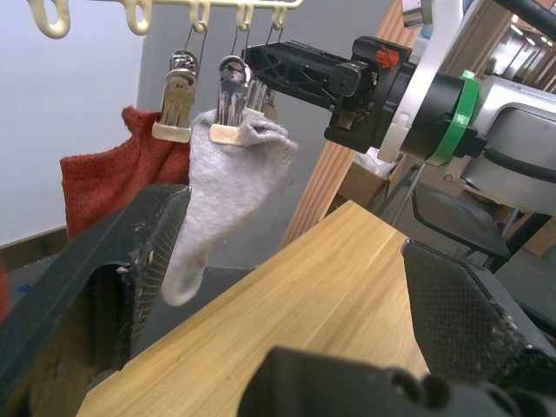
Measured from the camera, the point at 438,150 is 7.3 inches away.
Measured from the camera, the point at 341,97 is 7.0 inches away.
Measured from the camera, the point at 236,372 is 12.6 inches away.
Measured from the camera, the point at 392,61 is 6.8 inches away.
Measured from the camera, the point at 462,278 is 3.0 inches away.
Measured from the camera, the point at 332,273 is 17.5 inches away.
